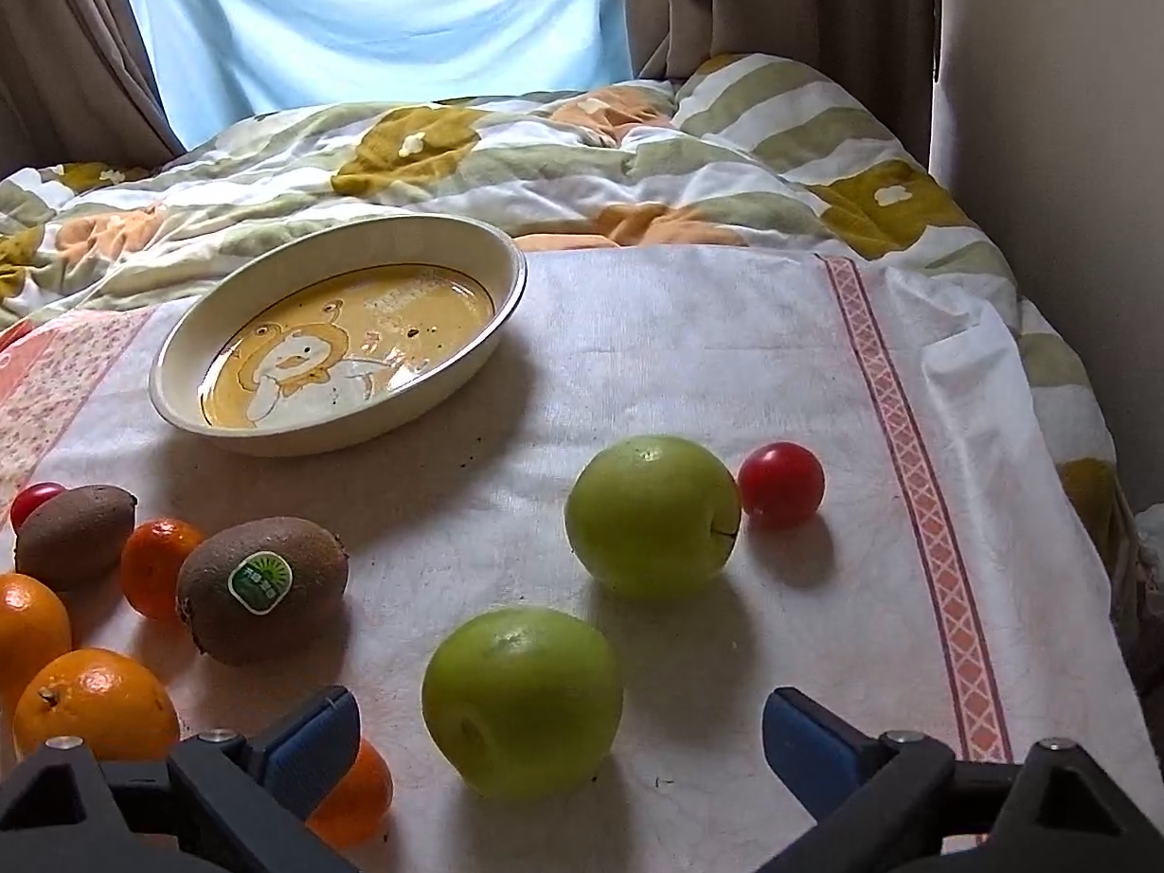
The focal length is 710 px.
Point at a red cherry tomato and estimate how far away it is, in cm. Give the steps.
Pixel: (779, 478)
Edge pixels: (773, 443), (791, 526)
Span in pixels = sqrt((791 - 773)^2 + (526 - 443)^2) = 85 px
Real span ≈ 3.0 cm
Depth = focal length * real span / span in pixels = 710 * 3.0 / 85 = 25.1 cm
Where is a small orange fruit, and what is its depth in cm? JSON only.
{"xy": [100, 697], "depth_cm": 18.1}
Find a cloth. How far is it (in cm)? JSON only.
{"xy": [942, 598], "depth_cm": 22.1}
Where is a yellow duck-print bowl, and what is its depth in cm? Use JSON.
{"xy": [337, 338], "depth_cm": 35.8}
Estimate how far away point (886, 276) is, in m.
0.338
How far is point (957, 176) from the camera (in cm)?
105.0
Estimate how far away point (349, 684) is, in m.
0.228
